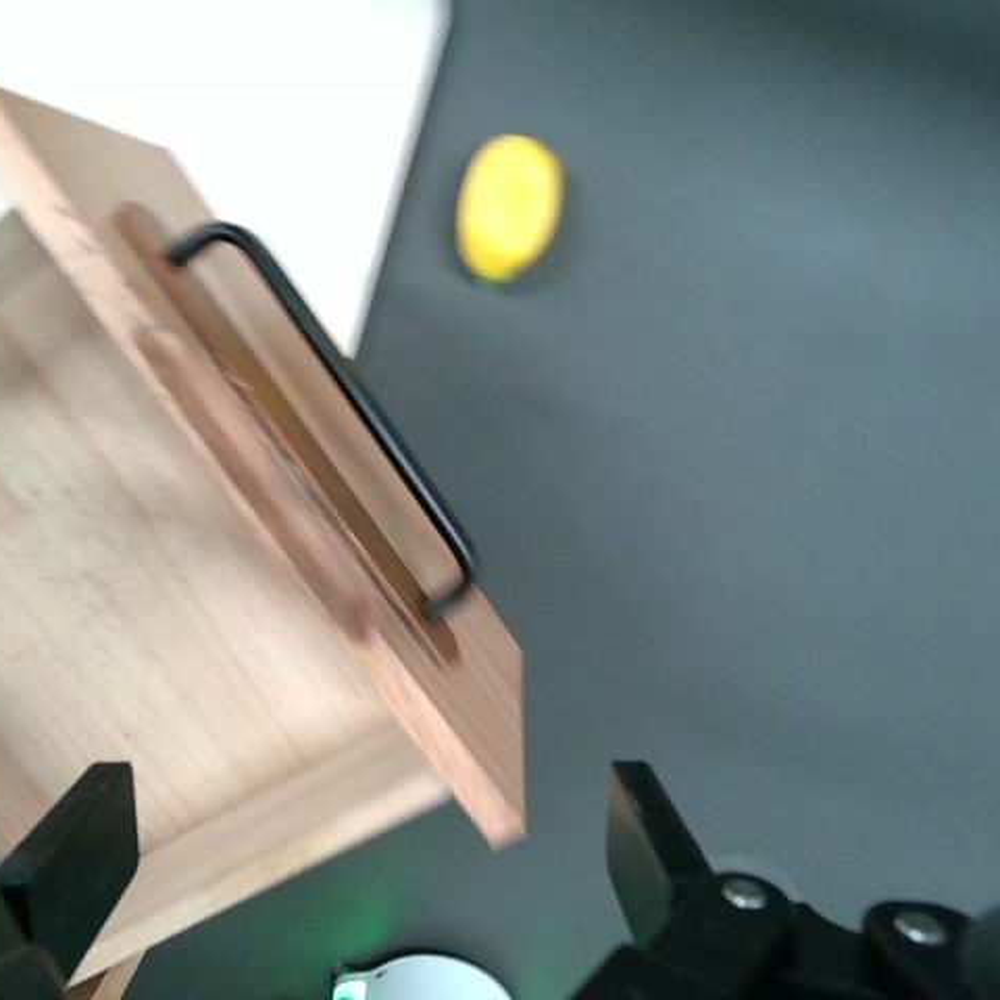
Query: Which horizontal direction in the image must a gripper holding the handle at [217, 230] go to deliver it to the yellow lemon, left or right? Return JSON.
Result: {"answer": "right"}
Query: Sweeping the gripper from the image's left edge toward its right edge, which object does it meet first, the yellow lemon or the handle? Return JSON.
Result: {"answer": "the handle"}
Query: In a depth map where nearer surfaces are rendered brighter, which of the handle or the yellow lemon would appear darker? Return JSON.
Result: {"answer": "the yellow lemon"}
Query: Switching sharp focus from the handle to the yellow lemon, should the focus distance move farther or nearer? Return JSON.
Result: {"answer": "farther"}
